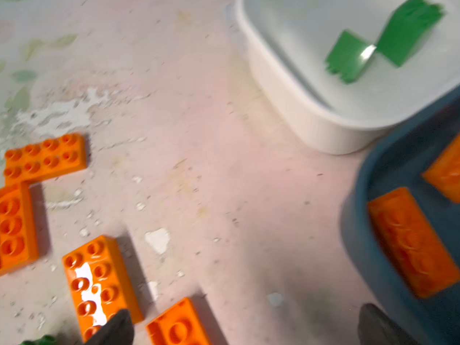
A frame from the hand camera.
To give the orange lego near (420, 257) more sideways clearance from the small orange brick near (56, 157), which way should the orange lego near (420, 257) be slid in the image, right or left?
Options: left | right
right

Tearing strips off a print of this image starting at its top, which of the orange lego near (420, 257) or the small orange brick near (56, 157) is torn away first?
Options: the orange lego | the small orange brick
the small orange brick

When pixel columns are numbered from the right, which object has the smaller column index, the orange lego near (420, 257) or the small orange brick near (56, 157)?
Options: the orange lego | the small orange brick
the orange lego

